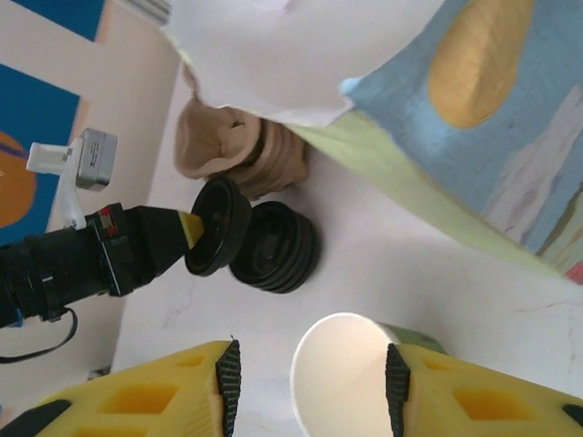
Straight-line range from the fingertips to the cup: 21.0 cm.
